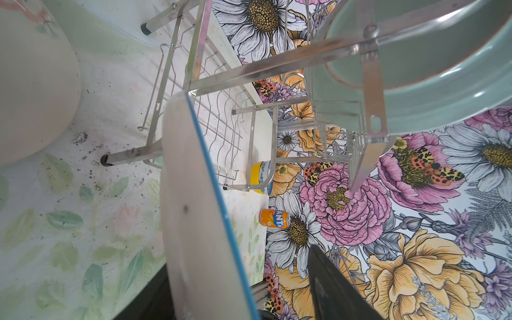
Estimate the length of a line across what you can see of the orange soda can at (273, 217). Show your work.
Physical size ≈ 11.9 cm
Opposite edges: (259, 216), (289, 220)
Size in the image = sqrt((289 - 259)^2 + (220 - 216)^2) = 30 px
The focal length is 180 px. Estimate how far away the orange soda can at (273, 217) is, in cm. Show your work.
Depth = focal length * physical size / size in the image = 180 * 11.9 / 30 = 71.4 cm
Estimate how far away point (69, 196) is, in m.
0.220
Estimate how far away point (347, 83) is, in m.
0.182
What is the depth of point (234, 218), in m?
0.563
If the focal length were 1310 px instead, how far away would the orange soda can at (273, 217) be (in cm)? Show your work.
Depth = focal length * physical size / size in the image = 1310 * 11.9 / 30 = 519.6 cm
